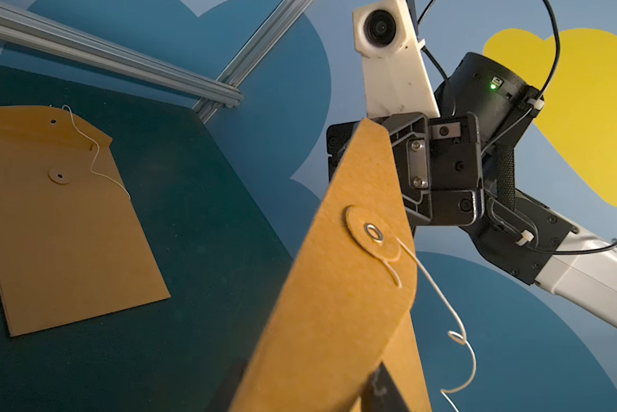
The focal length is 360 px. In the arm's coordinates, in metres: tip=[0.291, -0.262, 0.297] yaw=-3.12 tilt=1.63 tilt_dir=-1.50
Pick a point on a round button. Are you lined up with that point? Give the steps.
Round button: at (373, 234)
Going straight down, the gripper lands at: (306, 361)
Offset right in the image ~ -0.003 m
Offset up in the image ~ 0.020 m
Image right, in the arm's axes = (cos(yaw), sin(yaw)) = (cos(-3.12), sin(-3.12)) = (-1.000, -0.022)
Image up, in the arm's axes = (-sin(yaw), cos(yaw)) = (0.022, -1.000)
Move = offset right * image right + offset up * image up = -0.003 * (-1.000, -0.022) + 0.020 * (0.022, -1.000) = (0.003, -0.020) m
New position = tip + move = (0.291, -0.262) + (0.003, -0.020) = (0.294, -0.282) m
Distance to move = sqrt(0.003**2 + (-0.020)**2) = 0.02022 m
Lined up (within 0.02 m)? 0.02022 >= 0.02, so no
